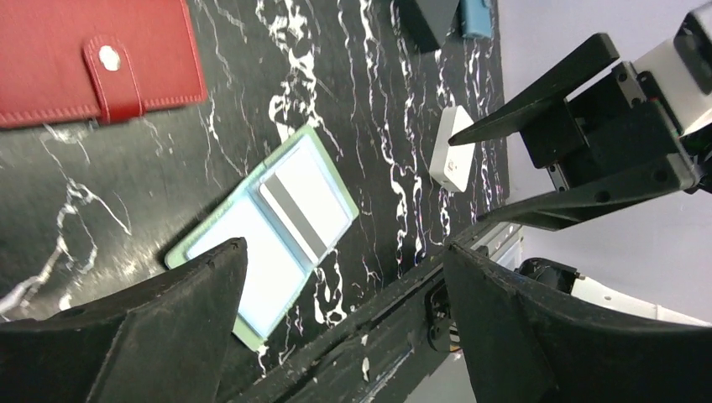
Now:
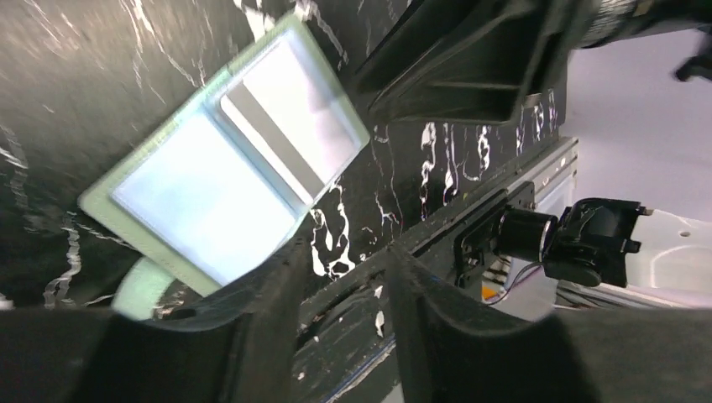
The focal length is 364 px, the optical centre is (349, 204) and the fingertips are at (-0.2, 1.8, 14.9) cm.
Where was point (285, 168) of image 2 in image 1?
[300, 236]
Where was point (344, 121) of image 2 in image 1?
[341, 199]
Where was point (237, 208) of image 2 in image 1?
[265, 266]
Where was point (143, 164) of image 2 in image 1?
[207, 232]
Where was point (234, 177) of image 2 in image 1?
[265, 242]
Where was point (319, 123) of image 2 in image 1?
[324, 202]
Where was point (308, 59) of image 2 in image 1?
[318, 155]
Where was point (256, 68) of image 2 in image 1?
[285, 163]
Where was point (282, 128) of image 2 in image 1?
[299, 206]
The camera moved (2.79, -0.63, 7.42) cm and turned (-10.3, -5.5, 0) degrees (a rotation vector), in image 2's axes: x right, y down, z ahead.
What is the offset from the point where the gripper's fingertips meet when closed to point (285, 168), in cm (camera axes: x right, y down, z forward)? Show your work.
In image 1: (300, 236)
Lens distortion: small
With the camera's turn undone = (300, 236) rotated by (10.3, 5.5, 0) degrees = (335, 170)
Disparity in x = 335 − 285 = 50 px
Pixels from centre = 335 − 349 = -14 px
Depth = (focal length × move right − pixels from centre × move ahead) / disparity = (364 × 2.79 − (-14) × 7.42) / 50 = (1015.56 − (-103.88)) / 50 = 1119.44 / 50 = 22.4 cm
Right of the camera = (x − centre x) × depth / focal length = (285 − 349) × 22.4 / 364 = -3.9 cm
Down from the camera = (y − centre y) × depth / focal length = (168 − 204) × 22.4 / 364 = -2.2 cm
From the fingertips = (right, down, depth) − fingertips = (-3.9, -2.2, 22.4) − (-0.2, 1.8, 14.9) = (-3.7, -4.0, 7.5) cm
Is that point where the fingertips would close? no
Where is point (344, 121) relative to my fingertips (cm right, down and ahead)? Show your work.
In image 1: (341, 199)
Lens distortion: small
With the camera's turn undone = (341, 199) rotated by (10.3, 5.5, 0) degrees = (376, 133)
Disparity in x = 376 − 344 = 32 px
Pixels from centre = 376 − 349 = 27 px
Depth = (focal length × move right − pixels from centre × move ahead) / disparity = (364 × 2.79 − 27 × 7.42) / 32 = (1015.56 − 200.34) / 32 = 815.22 / 32 = 25.5 cm
Right of the camera = (x − centre x) × depth / focal length = (344 − 349) × 25.5 / 364 = -0.4 cm
Down from the camera = (y − centre y) × depth / focal length = (121 − 204) × 25.5 / 364 = -5.8 cm
From the fingertips = (right, down, depth) − fingertips = (-0.4, -5.8, 25.5) − (-0.2, 1.8, 14.9) = (-0.2, -7.6, 10.6) cm
Is that point where the fingertips would close? no
